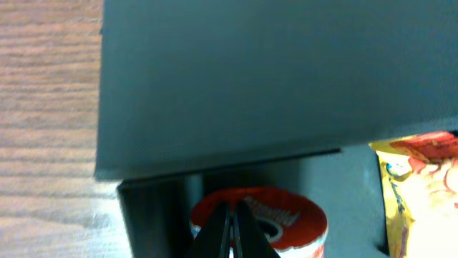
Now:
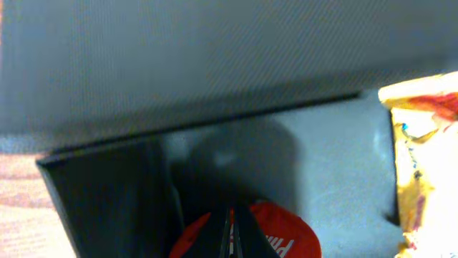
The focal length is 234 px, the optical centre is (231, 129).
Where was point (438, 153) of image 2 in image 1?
[415, 191]
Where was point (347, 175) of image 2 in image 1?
[341, 207]
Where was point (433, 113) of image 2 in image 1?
[409, 157]
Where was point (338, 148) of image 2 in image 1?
[333, 182]
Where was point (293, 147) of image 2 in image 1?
[295, 179]
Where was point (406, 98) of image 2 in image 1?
[388, 142]
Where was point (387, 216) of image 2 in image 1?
[378, 246]
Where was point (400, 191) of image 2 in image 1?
[388, 223]
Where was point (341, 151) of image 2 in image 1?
[336, 185]
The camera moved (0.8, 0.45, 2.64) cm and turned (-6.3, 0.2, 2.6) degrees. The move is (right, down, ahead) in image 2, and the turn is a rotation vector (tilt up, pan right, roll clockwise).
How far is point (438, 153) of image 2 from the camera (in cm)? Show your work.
Same point in image 1: (415, 191)
Lens distortion: small
With the camera's turn undone = (415, 191) rotated by (6.3, -0.2, -2.6) degrees = (412, 156)
Disparity in x = 412 - 438 = -26 px
Pixels from centre = 412 - 231 = 181 px
Depth = (focal length × move right - pixels from centre × move ahead) / disparity = (234 × 0.8 - 181 × 2.64) / (-26) = (187.2 - 477.84) / (-26) = -290.64 / (-26) = 11.2 cm
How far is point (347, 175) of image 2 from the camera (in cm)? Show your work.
Same point in image 1: (341, 207)
Lens distortion: small
With the camera's turn undone = (341, 207) rotated by (6.3, -0.2, -2.6) degrees = (340, 174)
Disparity in x = 340 - 347 = -7 px, too small to triangulate
Depth by eye ≈ 14.5 cm
